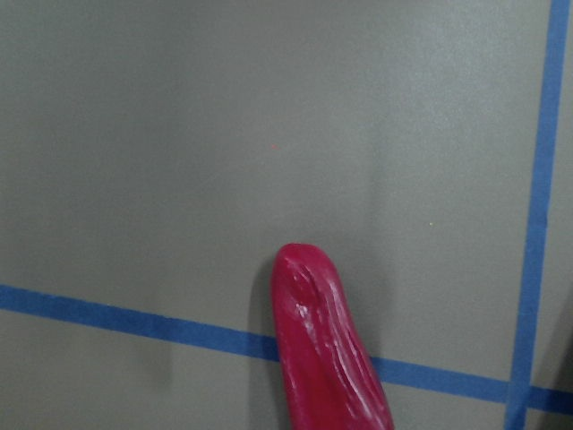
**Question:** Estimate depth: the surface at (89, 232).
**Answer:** 7.1 in

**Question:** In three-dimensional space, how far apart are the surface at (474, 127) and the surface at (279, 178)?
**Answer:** 3.8 in

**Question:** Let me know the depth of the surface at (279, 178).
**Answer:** 7.4 in

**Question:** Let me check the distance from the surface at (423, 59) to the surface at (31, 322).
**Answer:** 8.4 in

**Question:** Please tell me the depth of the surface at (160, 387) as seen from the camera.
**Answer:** 7.0 in

